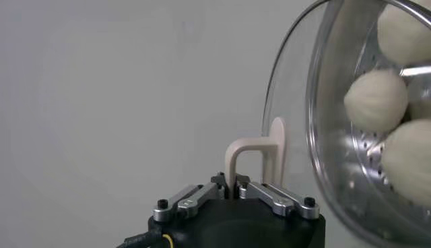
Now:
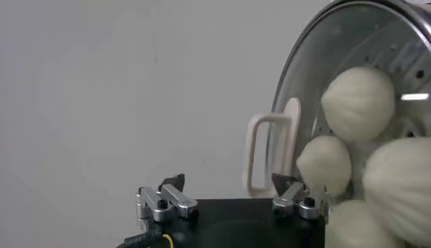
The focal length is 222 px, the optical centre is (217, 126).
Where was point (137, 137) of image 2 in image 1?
[169, 100]
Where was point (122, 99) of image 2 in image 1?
[154, 63]
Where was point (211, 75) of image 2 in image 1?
[241, 35]
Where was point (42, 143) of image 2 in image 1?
[80, 110]
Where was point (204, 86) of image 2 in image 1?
[234, 47]
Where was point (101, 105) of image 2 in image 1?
[133, 70]
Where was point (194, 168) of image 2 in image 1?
[226, 130]
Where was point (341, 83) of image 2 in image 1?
moved
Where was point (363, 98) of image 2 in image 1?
moved
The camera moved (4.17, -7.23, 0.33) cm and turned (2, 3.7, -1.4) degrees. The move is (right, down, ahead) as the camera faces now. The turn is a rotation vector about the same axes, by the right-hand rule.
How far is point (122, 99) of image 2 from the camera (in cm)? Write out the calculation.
In image 1: (154, 63)
Lens distortion: small
Corrected for the turn = (154, 63) rotated by (-2, -3.7, 1.4) degrees = (140, 68)
Shift in y = 68 - 99 = -31 px
Pixels from centre = 68 - 126 = -58 px
Depth = (focal length * move down - pixels from centre * move ahead) / shift = (222 * (-7.23) - (-58) * 0.33) / (-31) = (-1605.06 - (-19.14)) / (-31) = -1585.92 / (-31) = 51.2 cm
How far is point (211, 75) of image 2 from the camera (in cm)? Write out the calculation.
In image 1: (241, 35)
Lens distortion: small
Corrected for the turn = (241, 35) rotated by (-2, -3.7, 1.4) degrees = (228, 45)
Shift in y = 45 - 75 = -30 px
Pixels from centre = 45 - 126 = -81 px
Depth = (focal length * move down - pixels from centre * move ahead) / shift = (222 * (-7.23) - (-81) * 0.33) / (-30) = (-1605.06 - (-26.73)) / (-30) = -1578.33 / (-30) = 52.6 cm
